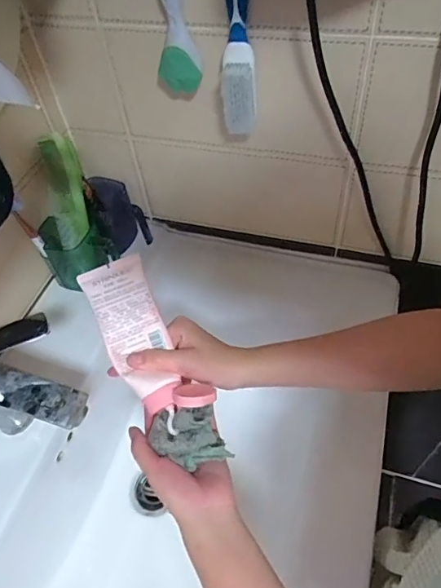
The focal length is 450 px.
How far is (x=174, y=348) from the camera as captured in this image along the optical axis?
43.5 centimetres

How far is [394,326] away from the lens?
430 mm

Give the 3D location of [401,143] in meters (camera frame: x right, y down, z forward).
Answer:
(0.206, -0.171, 0.513)

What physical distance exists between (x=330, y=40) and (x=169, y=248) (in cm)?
39.9

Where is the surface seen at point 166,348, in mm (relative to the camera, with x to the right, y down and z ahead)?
(-51, 51, 433)

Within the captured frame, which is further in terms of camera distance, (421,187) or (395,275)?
(395,275)

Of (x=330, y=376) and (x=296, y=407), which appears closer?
(x=330, y=376)

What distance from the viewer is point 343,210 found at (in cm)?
61.1

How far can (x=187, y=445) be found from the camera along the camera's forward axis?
16.97 inches

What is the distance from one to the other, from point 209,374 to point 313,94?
0.320 meters

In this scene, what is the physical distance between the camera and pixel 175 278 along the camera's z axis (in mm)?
723

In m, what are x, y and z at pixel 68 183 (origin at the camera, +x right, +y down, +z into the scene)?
(-0.210, -0.153, 0.617)

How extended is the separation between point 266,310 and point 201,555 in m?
0.391

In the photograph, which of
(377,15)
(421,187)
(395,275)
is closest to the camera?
(377,15)

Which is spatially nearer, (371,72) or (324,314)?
(371,72)

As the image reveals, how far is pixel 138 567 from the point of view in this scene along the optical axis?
2.245 ft

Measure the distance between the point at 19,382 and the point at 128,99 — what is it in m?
0.371

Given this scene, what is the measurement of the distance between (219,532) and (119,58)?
0.516 metres

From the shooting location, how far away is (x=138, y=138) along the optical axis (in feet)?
2.047

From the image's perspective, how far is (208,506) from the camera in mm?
397

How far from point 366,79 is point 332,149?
0.091 meters

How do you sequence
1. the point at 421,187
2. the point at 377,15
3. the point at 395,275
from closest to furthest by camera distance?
the point at 377,15, the point at 421,187, the point at 395,275

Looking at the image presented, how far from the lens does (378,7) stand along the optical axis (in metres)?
0.417
